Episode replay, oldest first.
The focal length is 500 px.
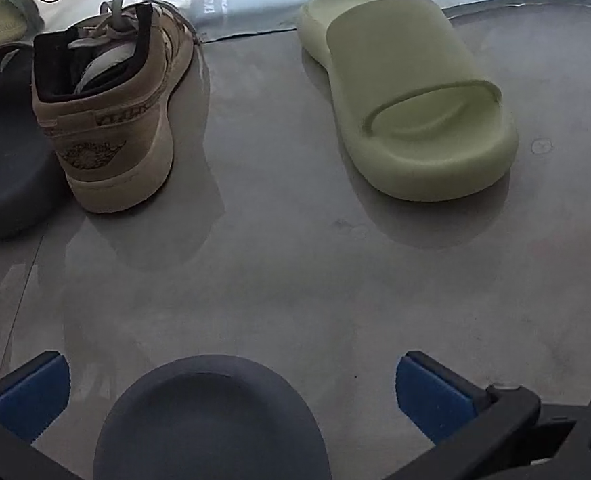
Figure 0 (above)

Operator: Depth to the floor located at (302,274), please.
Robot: The depth of the floor located at (302,274) is 27.2 cm.
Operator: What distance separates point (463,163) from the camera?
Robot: Seen from the camera, point (463,163) lies at a depth of 26.9 cm.
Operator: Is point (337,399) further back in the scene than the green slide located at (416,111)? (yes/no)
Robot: No
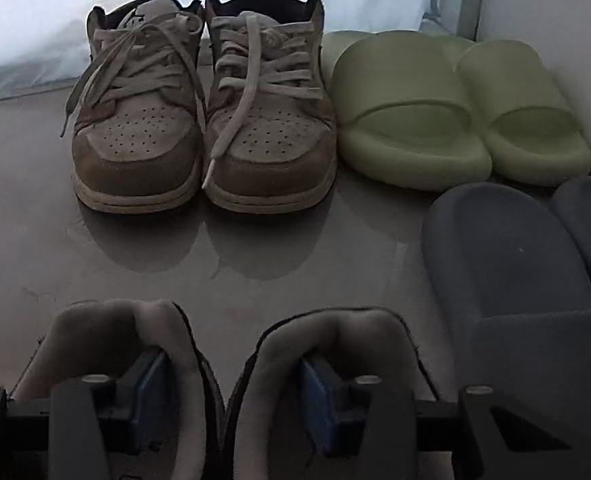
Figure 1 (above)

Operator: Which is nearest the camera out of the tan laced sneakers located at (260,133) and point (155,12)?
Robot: Depth-wise, of the tan laced sneakers located at (260,133) and point (155,12), the nearer is the tan laced sneakers located at (260,133).
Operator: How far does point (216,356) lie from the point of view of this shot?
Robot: From the viewpoint of this photo, point (216,356) is 25.1 cm away.
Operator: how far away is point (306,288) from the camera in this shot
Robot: Looking through the camera, point (306,288) is about 28.9 cm away.
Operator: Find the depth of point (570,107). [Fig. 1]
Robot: The camera sees point (570,107) at a depth of 38.3 cm.
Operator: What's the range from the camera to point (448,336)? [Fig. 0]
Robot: In camera coordinates, point (448,336) has a depth of 23.9 cm.
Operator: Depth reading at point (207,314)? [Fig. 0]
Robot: Point (207,314) appears at a camera distance of 26.4 cm.
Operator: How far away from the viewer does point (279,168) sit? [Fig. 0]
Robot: Seen from the camera, point (279,168) lies at a depth of 32.5 cm.
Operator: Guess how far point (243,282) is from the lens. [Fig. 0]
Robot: The camera is separated from point (243,282) by 27.4 cm.
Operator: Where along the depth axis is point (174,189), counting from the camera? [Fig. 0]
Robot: Measured from the camera, point (174,189) is 32.6 cm away.
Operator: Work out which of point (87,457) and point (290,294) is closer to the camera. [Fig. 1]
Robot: Of point (87,457) and point (290,294), the camera is closer to point (87,457).
